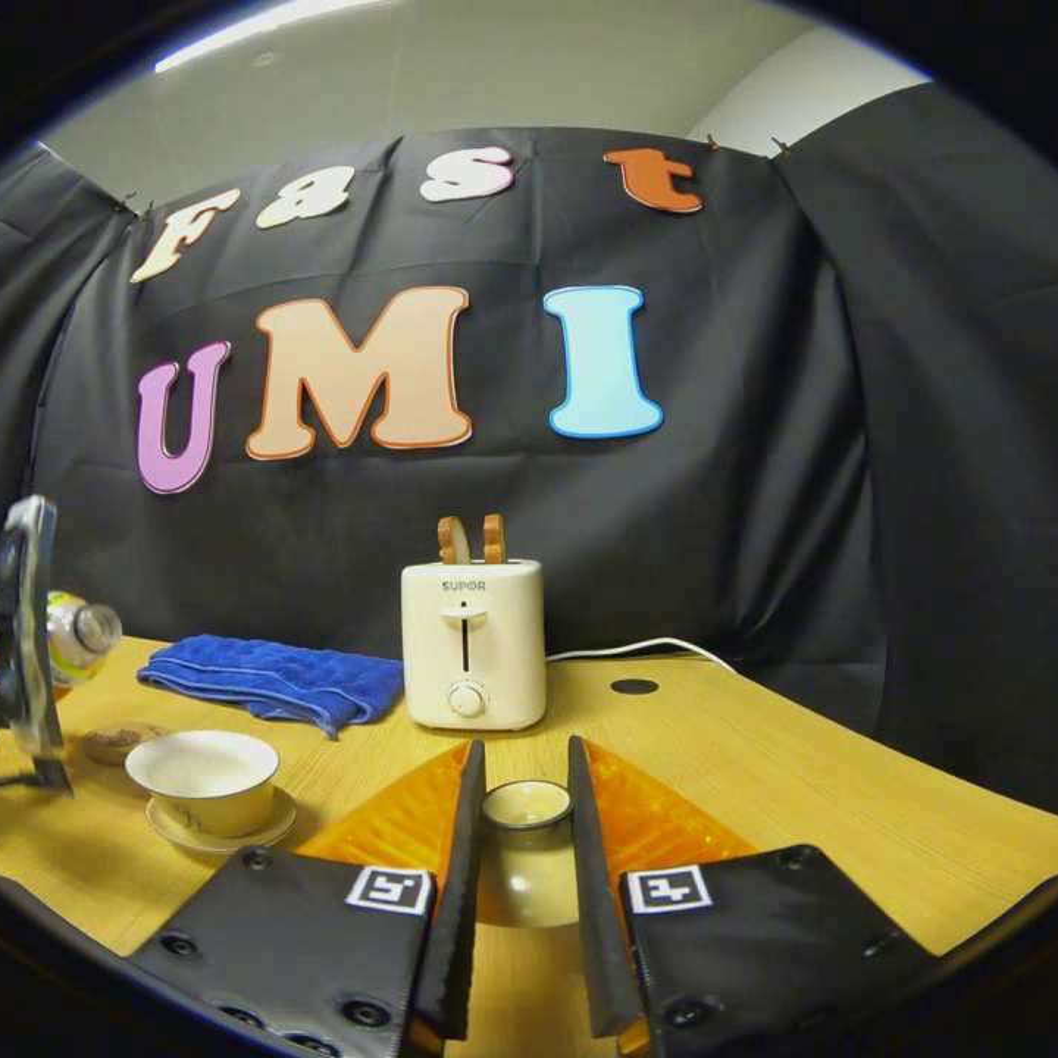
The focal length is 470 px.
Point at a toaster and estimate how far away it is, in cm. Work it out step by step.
Location: (473, 642)
Opposite edges: (400, 625), (542, 625)
Size in the image = 542 - 400 = 142 px
True size ≈ 13.2 cm
Distance from the camera = focal length * true size / size in the image = 470 * 13.2 / 142 = 43.7 cm
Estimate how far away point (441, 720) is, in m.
0.406
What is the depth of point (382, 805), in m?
0.095
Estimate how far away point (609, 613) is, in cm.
70.0
